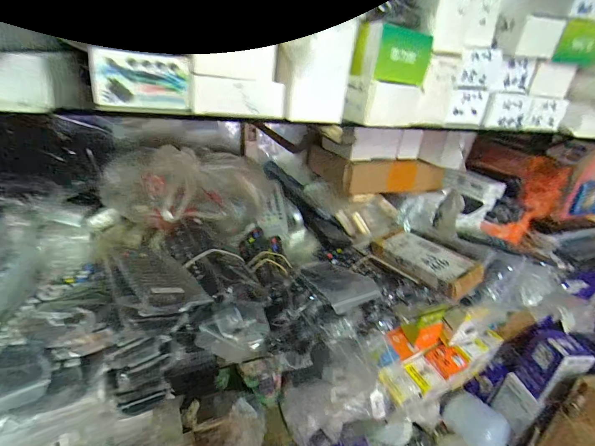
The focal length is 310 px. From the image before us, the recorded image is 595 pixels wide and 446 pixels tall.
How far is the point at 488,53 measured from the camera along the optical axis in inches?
14.25

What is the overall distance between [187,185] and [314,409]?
465 millimetres

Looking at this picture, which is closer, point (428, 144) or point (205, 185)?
point (205, 185)

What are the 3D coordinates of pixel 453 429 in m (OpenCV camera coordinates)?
(0.420, 0.558, 0.835)

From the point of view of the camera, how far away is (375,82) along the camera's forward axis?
0.946 ft

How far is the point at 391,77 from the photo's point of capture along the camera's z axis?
0.293 meters

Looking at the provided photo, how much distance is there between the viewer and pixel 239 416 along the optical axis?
1.765 ft

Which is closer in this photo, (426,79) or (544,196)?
(426,79)

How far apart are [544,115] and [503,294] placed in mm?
260

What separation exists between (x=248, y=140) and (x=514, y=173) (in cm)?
60.6

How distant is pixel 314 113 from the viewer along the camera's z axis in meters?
0.297

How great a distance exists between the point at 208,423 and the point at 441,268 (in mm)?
461

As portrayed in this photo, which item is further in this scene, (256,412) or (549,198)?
(549,198)

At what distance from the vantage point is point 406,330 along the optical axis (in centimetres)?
70.1

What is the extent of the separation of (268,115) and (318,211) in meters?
0.286

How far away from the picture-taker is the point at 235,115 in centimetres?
27.3

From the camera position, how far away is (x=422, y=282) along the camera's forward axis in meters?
0.458

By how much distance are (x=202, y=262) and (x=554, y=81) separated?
1.681 ft

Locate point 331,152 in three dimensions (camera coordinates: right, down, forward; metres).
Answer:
(0.062, -0.129, 0.566)

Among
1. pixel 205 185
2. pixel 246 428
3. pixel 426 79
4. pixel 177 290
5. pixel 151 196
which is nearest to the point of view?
pixel 177 290

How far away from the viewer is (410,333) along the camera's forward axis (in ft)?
2.281

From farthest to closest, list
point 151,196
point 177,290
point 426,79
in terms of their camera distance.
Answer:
point 151,196 > point 426,79 > point 177,290

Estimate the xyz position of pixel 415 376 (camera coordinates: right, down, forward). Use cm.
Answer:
(24.7, 32.1, 64.8)
